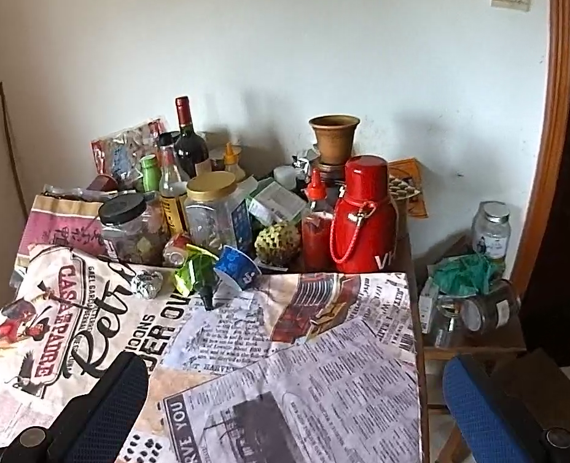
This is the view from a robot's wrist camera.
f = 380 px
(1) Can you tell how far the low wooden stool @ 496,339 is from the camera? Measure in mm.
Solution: It's 778 mm away.
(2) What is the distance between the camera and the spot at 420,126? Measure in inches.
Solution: It's 31.2 in away.
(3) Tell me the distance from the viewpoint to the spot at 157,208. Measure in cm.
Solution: Somewhere near 72.3 cm.
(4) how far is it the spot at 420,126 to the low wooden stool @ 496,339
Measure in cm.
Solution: Roughly 53.2 cm in a straight line.
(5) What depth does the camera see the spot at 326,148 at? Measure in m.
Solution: Looks like 0.623 m.
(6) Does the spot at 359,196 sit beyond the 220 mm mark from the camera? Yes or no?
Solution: yes
